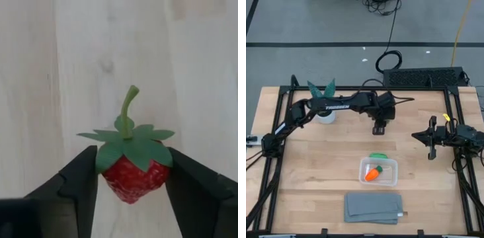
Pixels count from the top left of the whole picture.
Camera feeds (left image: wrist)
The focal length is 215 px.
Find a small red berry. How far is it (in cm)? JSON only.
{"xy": [133, 178], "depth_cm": 9.2}
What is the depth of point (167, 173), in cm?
9.4
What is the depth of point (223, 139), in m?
0.16
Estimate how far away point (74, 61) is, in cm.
17.8
